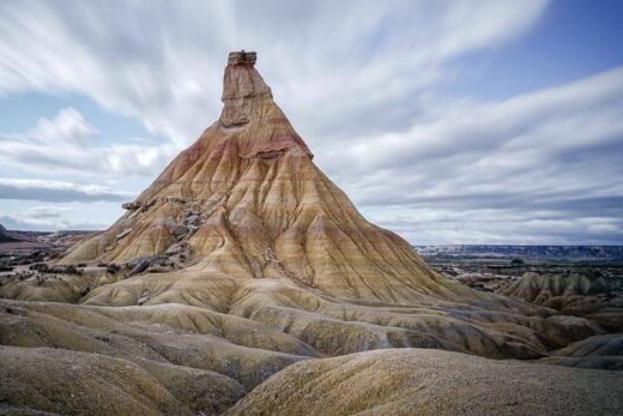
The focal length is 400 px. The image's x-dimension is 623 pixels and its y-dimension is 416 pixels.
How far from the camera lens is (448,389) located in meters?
16.3

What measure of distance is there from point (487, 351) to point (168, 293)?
4243 cm

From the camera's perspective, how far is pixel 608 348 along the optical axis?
46437 millimetres

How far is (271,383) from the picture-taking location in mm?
23060

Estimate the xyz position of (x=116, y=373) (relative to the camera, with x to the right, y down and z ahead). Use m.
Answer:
(-9.66, 8.20, 19.19)

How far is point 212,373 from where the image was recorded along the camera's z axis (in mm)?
27802

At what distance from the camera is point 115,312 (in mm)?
39573

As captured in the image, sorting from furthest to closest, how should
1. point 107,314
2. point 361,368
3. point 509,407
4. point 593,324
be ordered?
point 593,324 → point 107,314 → point 361,368 → point 509,407

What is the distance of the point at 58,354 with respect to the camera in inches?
720

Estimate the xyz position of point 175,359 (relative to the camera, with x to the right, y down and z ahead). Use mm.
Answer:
(-10660, 11753, 30616)

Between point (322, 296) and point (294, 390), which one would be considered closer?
point (294, 390)

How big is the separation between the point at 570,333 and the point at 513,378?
2589 inches

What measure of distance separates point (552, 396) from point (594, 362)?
25703 mm

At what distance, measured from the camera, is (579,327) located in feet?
239

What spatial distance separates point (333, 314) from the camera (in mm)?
58080

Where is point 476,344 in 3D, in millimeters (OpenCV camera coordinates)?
(20351, 17325, 54774)

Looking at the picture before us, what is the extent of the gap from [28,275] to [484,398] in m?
66.9

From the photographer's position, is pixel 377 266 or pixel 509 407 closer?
pixel 509 407

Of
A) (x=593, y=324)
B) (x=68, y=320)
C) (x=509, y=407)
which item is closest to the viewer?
(x=509, y=407)

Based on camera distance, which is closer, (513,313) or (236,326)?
(236,326)

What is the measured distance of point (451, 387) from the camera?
16.4 metres

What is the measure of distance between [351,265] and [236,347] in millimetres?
46194

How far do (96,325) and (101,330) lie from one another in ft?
5.56
